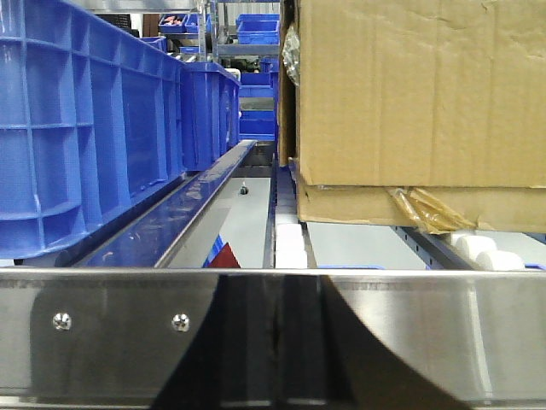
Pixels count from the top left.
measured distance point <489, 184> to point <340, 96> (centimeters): 13.7
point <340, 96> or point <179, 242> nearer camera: point <179, 242>
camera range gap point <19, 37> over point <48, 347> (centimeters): 3.7
